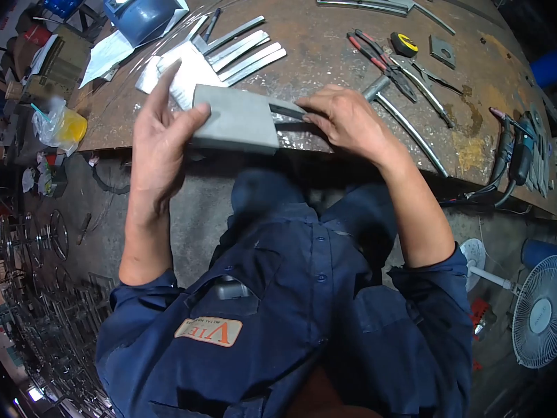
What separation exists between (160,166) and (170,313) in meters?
0.174

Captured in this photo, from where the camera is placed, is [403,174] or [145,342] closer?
[145,342]

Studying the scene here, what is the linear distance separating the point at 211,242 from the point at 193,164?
16.73 inches

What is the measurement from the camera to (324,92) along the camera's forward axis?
0.254m

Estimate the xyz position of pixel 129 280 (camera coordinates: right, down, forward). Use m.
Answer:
(-0.233, 0.113, 0.263)

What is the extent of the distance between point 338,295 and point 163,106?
299 mm

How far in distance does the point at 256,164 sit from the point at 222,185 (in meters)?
0.458

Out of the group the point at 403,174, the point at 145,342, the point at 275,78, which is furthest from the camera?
the point at 275,78

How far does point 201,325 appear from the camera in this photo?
0.211 metres

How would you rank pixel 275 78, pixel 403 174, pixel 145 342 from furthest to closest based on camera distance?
pixel 275 78
pixel 403 174
pixel 145 342

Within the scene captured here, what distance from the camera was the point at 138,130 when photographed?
0.171m

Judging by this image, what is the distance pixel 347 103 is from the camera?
0.223 m

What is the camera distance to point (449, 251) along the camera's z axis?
0.241m

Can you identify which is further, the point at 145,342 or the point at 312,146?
the point at 312,146

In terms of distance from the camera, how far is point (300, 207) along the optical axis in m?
0.583

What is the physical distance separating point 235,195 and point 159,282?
380 mm

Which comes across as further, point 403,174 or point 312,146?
point 312,146

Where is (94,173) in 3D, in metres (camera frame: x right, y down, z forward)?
(-1.383, -0.268, 1.155)

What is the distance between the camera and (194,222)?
1.093 meters

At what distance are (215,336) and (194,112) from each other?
0.756ft

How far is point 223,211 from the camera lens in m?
1.065

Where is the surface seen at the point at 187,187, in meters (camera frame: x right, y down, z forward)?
(-0.492, -0.117, 1.083)

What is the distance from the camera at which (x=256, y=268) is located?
282mm
